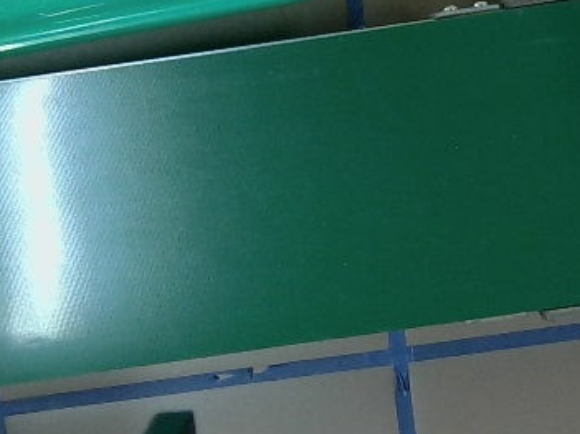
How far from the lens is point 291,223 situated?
14.96 inches

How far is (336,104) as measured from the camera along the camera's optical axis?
365mm

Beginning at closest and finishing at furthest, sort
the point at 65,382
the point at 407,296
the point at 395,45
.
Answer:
1. the point at 395,45
2. the point at 407,296
3. the point at 65,382

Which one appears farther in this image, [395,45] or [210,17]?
[210,17]

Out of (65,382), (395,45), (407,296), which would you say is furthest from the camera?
(65,382)

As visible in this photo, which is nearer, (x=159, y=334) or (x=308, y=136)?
(x=308, y=136)

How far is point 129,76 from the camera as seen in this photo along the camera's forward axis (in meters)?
0.37

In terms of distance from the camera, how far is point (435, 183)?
370mm

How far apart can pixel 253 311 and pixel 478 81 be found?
0.16 meters

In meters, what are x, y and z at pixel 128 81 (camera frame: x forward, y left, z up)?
(0.372, 0.077, 0.065)

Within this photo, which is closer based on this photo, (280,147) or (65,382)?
(280,147)

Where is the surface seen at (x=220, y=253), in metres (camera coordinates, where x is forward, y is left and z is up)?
(0.386, 0.034, -0.018)

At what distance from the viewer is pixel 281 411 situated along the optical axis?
1.563 ft

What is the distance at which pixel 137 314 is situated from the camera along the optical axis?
39.6cm

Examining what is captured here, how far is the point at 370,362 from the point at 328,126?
165 millimetres

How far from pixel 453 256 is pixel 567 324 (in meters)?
0.12

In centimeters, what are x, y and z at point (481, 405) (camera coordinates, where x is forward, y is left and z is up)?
(46.6, -11.6, -11.3)

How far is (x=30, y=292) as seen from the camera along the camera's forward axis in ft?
1.31

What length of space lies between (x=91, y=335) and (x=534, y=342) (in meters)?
0.25

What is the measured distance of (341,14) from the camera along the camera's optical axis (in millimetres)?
422

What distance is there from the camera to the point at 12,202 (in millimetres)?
390

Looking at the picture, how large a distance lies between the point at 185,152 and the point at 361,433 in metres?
0.21
